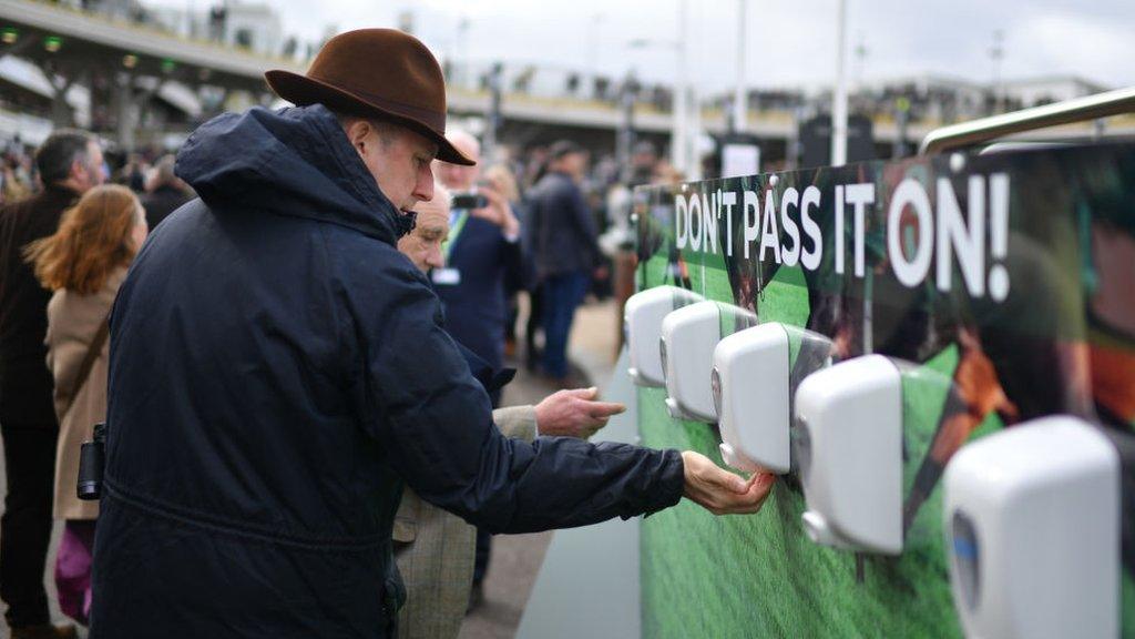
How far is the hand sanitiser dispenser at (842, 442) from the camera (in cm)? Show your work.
Opposite edges: (848, 359), (853, 550)
Real size ≈ 21.0 cm
Size in pixels = sqrt((853 - 848)^2 + (550 - 359)^2) = 191 px
Focal length ≈ 1200 px
Depth = focal length * real size / size in pixels = 1200 * 21.0 / 191 = 131.9 cm
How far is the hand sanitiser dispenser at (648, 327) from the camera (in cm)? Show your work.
Opposite edges: (680, 287), (636, 383)
Real size ≈ 21.8 cm
Size in pixels = sqrt((680 - 636)^2 + (383 - 287)^2) = 106 px
Depth = focal length * real size / size in pixels = 1200 * 21.8 / 106 = 246.8 cm
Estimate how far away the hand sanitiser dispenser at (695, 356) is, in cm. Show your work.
Opposite edges: (709, 300), (709, 422)
Real size ≈ 20.7 cm
Size in pixels = 422 - 300 = 122 px
Depth = focal length * real size / size in pixels = 1200 * 20.7 / 122 = 203.6 cm
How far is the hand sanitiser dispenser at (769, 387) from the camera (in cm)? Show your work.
Opposite edges: (775, 322), (775, 474)
Real size ≈ 20.9 cm
Size in pixels = 474 - 322 = 152 px
Depth = focal length * real size / size in pixels = 1200 * 20.9 / 152 = 165.0 cm
